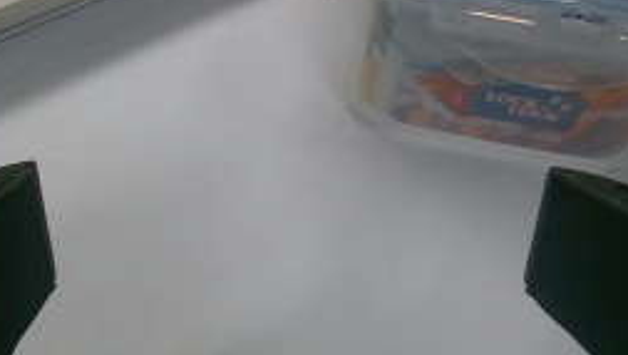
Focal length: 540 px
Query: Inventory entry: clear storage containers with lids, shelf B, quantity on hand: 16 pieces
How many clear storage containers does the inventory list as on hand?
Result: The inventory lists 16 pieces on hand.
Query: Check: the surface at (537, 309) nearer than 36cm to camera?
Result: Yes.
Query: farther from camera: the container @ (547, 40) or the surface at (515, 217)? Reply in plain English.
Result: Of the two, the container @ (547, 40) and the surface at (515, 217), the farther is the surface at (515, 217).
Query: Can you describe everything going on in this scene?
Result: A clear plastic Lock & Lock container with a colourful label sits at the upper right of a plain, pale surface. Two dark gripper fingers reach in from the left and right edges, with nothing held between them. A shadow falls across the upper left, near a light-coloured edge in the corner.
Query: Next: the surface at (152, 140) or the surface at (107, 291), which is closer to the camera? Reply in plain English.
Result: Comparing how far the surface at (152, 140) and the surface at (107, 291) are from the camera, the nearer is the surface at (107, 291).
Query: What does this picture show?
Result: It shows a clear plastic food-storage container on a pale surface, seen between two dark gripper fingers.
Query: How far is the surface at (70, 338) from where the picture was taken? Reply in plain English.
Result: The range from the camera to the surface at (70, 338) is 14.4cm.
